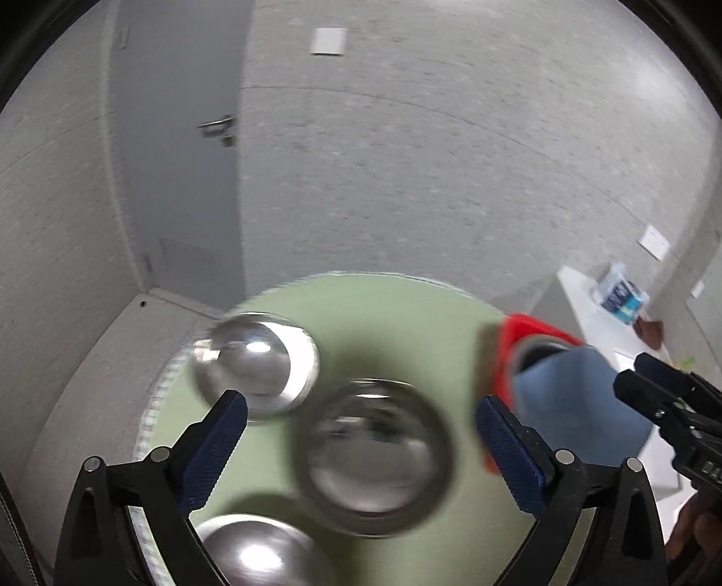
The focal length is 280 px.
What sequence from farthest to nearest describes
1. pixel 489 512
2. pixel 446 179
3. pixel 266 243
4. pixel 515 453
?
pixel 266 243, pixel 446 179, pixel 489 512, pixel 515 453

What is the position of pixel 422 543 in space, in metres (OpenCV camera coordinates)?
(0.065, 0.260, 0.212)

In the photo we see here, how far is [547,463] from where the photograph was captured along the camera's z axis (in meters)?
0.06

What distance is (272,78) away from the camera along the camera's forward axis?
1.639 ft

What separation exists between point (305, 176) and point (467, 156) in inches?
15.09

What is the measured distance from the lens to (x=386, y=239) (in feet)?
2.42

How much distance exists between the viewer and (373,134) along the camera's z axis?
22.16 inches

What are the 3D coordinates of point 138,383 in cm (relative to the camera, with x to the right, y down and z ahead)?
(-109.0, 41.5, 104.6)

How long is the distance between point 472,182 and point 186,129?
2.584ft

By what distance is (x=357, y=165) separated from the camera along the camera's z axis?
620mm

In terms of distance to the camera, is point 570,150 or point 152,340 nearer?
point 570,150

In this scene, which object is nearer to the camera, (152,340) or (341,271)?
(341,271)

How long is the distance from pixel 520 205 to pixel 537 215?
54 mm

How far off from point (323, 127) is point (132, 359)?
1426 mm

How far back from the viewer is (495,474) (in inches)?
10.71

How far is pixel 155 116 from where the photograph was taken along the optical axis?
59.8 centimetres

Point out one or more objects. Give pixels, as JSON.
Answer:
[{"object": "steel bowls", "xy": [373, 453]}]

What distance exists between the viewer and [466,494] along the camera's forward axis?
0.838ft
